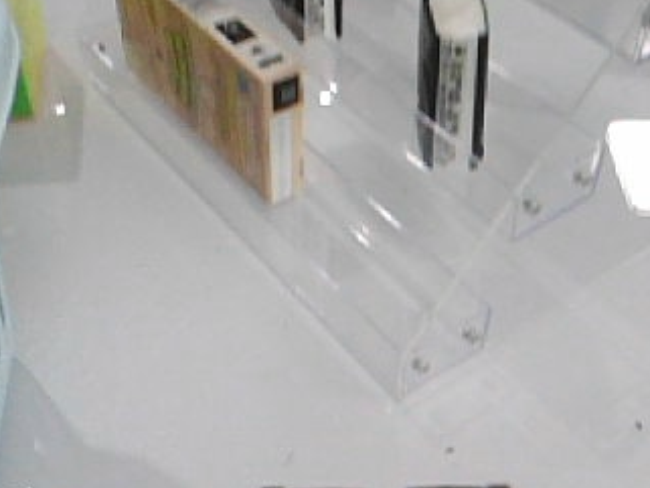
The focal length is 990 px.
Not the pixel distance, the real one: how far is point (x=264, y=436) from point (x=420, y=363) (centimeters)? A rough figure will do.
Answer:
8
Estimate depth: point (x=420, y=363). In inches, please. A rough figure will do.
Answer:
17
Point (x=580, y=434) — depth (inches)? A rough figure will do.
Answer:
17
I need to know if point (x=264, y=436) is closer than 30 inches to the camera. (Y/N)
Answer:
Y
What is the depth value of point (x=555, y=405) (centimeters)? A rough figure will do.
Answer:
45
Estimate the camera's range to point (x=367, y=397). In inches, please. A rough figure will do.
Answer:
18
